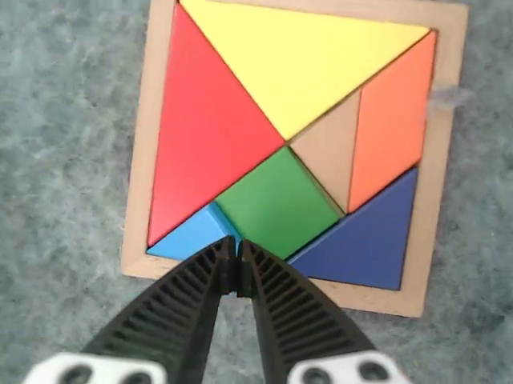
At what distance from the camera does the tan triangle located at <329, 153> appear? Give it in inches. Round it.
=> 6 inches.
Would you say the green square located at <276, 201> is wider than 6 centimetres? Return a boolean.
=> False
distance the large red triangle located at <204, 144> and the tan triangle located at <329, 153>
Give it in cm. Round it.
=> 5 centimetres.
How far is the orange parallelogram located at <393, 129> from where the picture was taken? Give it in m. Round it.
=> 0.15 metres.
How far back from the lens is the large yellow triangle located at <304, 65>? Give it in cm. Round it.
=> 15 centimetres.
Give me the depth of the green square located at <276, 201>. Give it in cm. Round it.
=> 15 centimetres.
